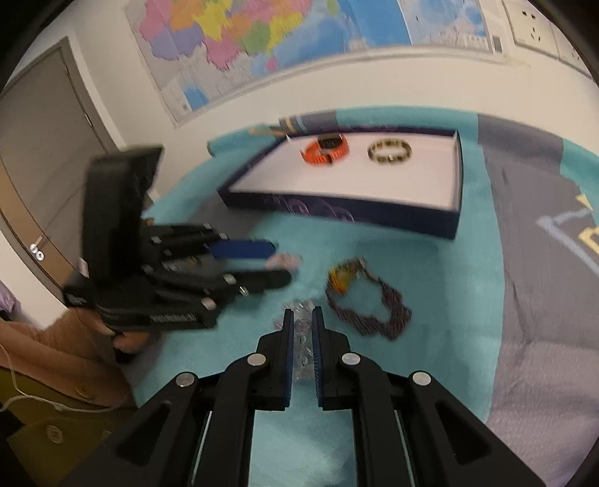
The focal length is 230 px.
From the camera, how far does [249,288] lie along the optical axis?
15.7 centimetres

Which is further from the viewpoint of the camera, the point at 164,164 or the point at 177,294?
the point at 164,164

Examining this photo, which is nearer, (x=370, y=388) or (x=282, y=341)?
(x=370, y=388)

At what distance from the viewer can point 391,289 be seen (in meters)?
0.15

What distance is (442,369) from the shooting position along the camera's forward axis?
106 millimetres

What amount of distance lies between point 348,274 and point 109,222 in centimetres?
16.1

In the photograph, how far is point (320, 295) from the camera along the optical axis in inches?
6.81

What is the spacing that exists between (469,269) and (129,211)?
0.23 m

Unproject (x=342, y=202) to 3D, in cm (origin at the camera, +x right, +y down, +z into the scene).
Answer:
(3.7, -5.0, 19.9)

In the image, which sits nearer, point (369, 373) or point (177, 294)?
point (369, 373)

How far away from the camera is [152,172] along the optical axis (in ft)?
0.43

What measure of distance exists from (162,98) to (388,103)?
2.456 feet

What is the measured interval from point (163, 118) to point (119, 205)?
2.838 ft

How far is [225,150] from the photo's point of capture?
0.58 meters

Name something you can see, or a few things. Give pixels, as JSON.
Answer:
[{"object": "map", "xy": [269, 41]}]

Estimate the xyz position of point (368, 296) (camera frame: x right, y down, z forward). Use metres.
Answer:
(0.049, 0.027, 0.158)

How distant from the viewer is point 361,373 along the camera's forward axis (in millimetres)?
68

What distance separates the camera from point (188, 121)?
1.961 feet
